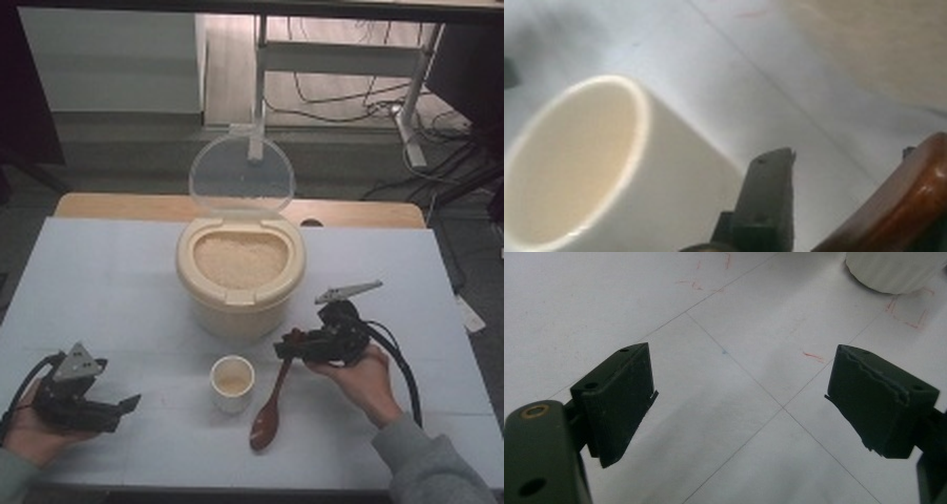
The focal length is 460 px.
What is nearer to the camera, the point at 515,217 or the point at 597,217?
the point at 597,217

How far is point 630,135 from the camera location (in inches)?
7.05

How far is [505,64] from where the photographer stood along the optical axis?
262 mm

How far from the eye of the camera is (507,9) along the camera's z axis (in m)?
0.441

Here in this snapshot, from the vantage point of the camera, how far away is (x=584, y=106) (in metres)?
0.172

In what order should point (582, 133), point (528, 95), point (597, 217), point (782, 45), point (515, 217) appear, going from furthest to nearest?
point (528, 95), point (782, 45), point (582, 133), point (515, 217), point (597, 217)

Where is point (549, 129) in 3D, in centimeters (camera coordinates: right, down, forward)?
(-6.1, 0.2, 17.4)

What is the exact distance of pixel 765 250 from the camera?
0.073 m

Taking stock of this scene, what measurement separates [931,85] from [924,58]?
1.5 cm

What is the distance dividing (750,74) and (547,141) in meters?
0.100

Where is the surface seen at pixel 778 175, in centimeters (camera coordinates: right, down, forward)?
(1.1, 1.0, 9.4)

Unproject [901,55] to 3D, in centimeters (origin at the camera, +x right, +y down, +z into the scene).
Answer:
(4.8, -2.0, 12.1)

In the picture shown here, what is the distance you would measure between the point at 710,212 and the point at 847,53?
0.228 ft

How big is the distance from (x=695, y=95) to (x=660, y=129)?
10.7 cm

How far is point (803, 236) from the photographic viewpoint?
0.548ft

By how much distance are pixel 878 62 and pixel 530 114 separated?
264 mm

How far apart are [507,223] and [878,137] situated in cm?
13.0

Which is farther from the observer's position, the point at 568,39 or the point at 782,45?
the point at 568,39

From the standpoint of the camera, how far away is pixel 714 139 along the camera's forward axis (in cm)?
22.3

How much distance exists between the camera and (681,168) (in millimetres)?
146

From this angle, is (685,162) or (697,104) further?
(697,104)

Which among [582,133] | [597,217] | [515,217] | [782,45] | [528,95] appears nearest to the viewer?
[597,217]

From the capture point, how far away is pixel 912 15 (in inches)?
4.09
